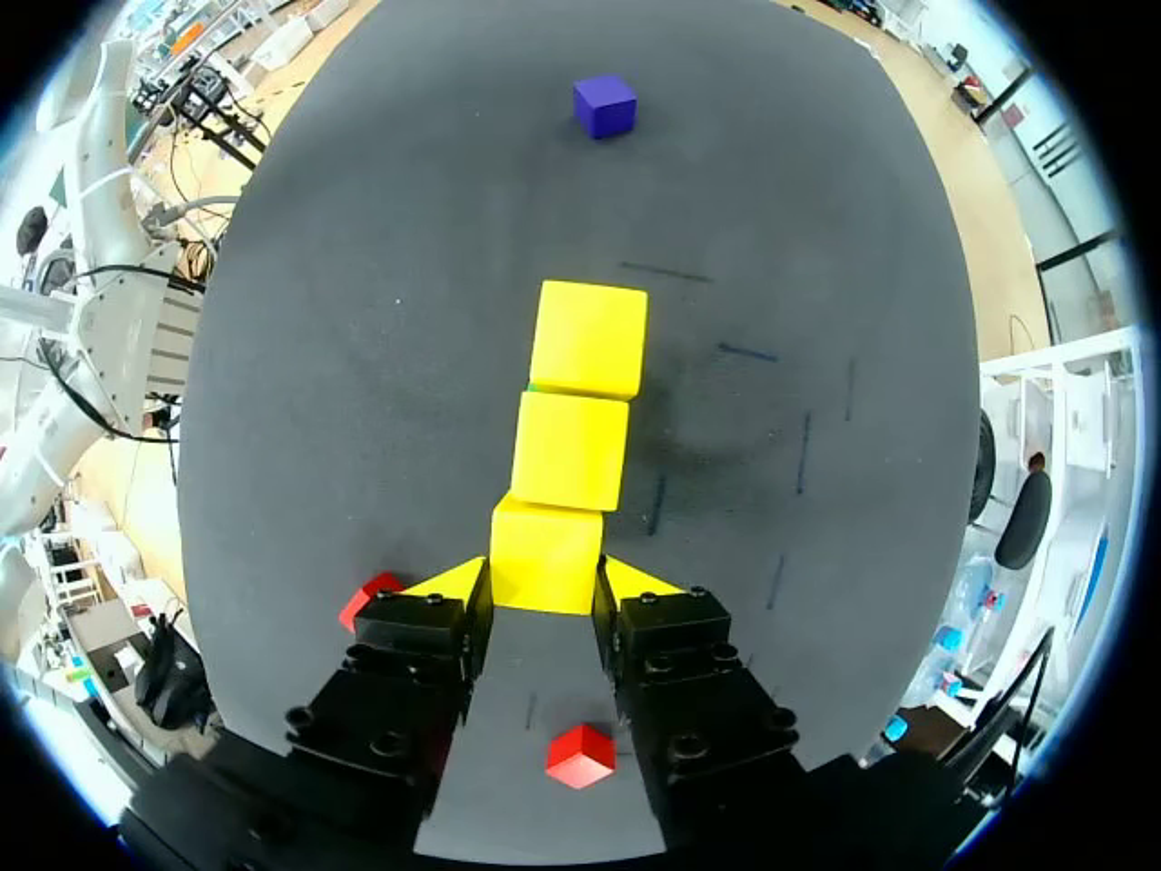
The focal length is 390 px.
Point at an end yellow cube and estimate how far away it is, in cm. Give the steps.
Position in the image: (546, 548)
Endpoints: (490, 547), (596, 562)
Apparent span = √((596 − 490)² + (562 − 547)²) = 107 px
Physical span ≈ 3.0 cm
Distance from the camera = focal length × physical span / apparent span = 390 × 3.0 / 107 = 10.9 cm
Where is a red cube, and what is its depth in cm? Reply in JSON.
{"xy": [586, 744], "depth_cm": 16.6}
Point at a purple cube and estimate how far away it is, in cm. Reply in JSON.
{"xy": [603, 100], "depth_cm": 16.5}
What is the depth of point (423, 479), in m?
0.196
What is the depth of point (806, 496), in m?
0.180
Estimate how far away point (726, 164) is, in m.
0.188
